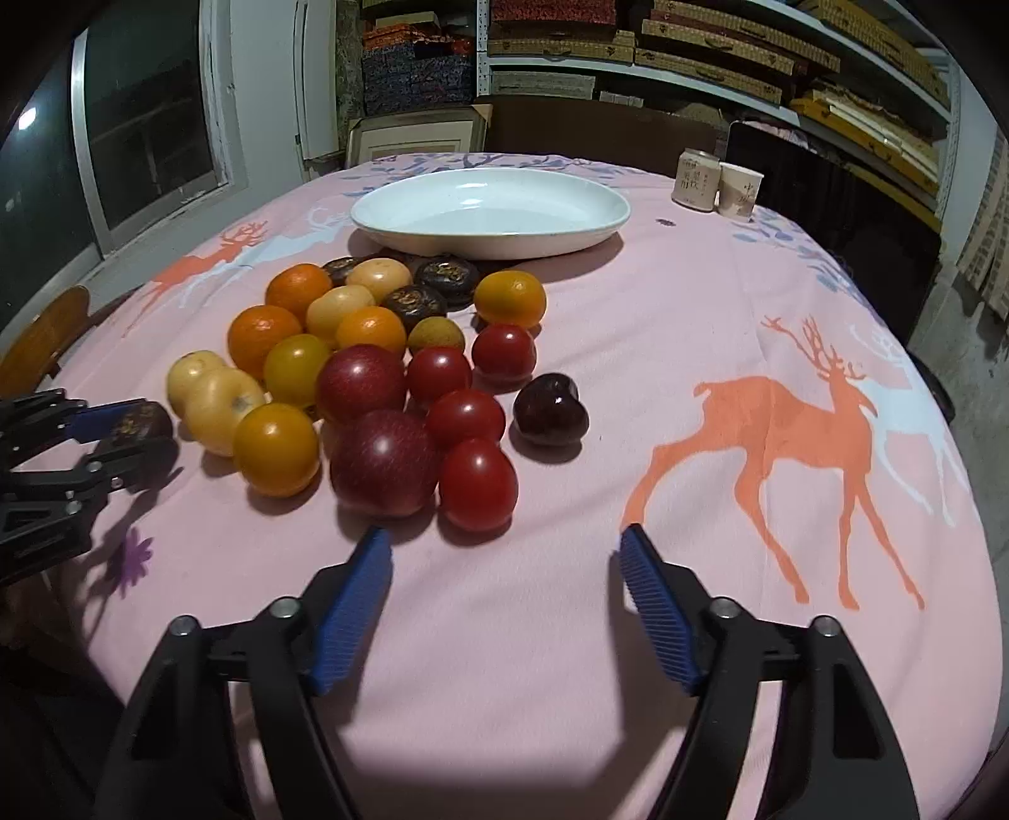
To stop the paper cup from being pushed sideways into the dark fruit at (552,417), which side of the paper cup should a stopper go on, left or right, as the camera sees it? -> left
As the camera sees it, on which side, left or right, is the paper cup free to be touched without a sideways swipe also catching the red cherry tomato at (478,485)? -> right
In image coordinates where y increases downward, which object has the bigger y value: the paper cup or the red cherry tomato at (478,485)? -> the red cherry tomato
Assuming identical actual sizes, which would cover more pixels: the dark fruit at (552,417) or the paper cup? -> the dark fruit
